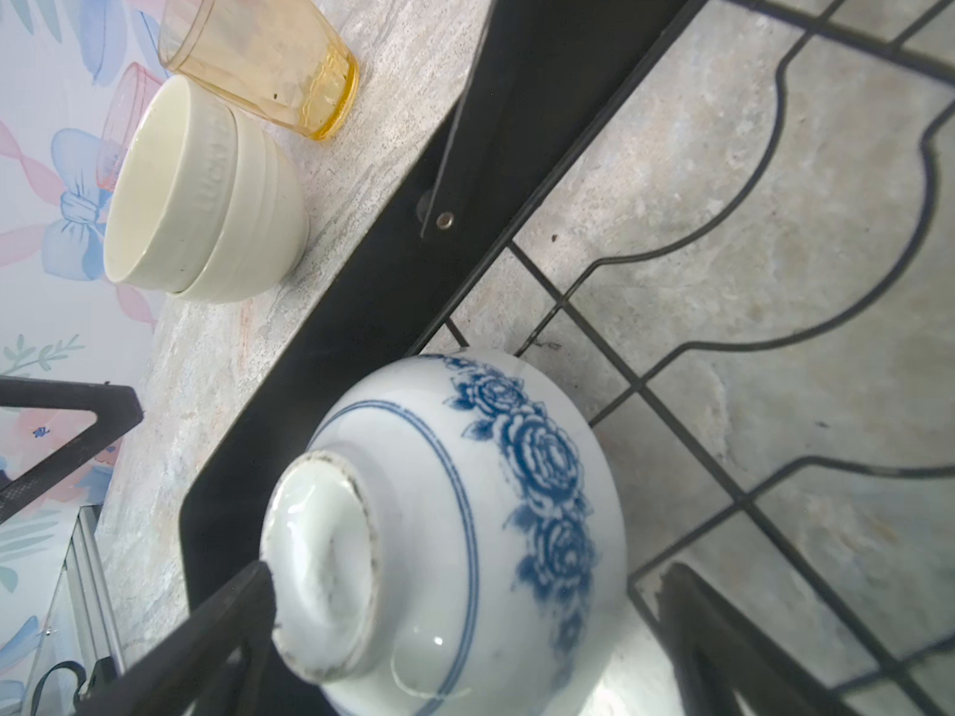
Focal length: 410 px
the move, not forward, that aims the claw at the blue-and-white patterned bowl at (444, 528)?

0.4 cm left, then 1.5 cm up

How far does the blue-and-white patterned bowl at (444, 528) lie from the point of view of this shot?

Around 9.0 cm

